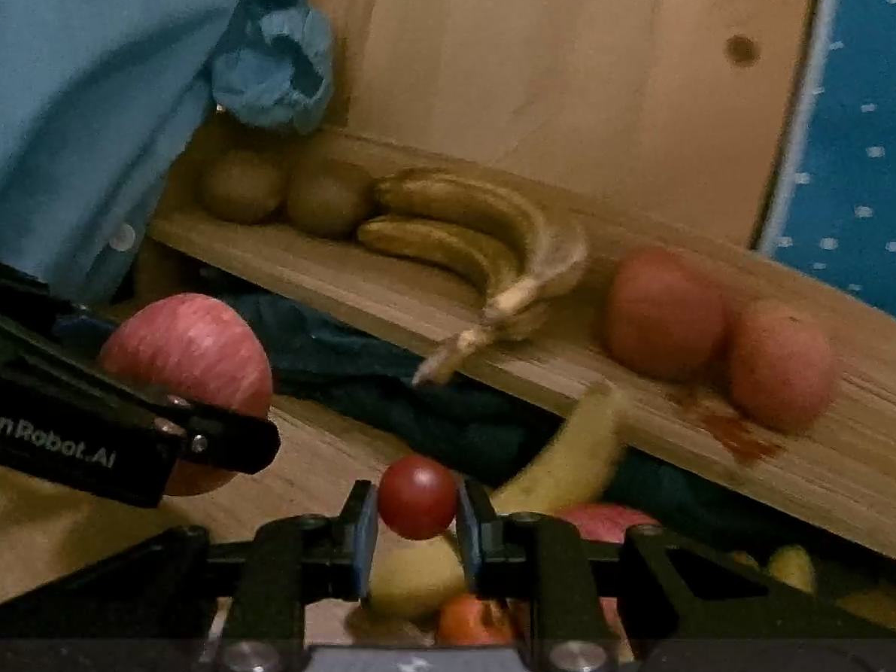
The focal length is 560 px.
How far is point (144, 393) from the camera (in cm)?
12.4
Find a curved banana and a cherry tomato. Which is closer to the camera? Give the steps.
Curved banana: at (415, 576), depth: about 19.5 cm
Cherry tomato: at (419, 495), depth: about 13.8 cm
Compare the depths: 13.8 < 19.5
Closer to the camera: cherry tomato
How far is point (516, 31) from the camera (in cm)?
31.1
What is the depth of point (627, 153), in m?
0.30
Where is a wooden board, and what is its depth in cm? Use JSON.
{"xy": [587, 16], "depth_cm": 28.2}
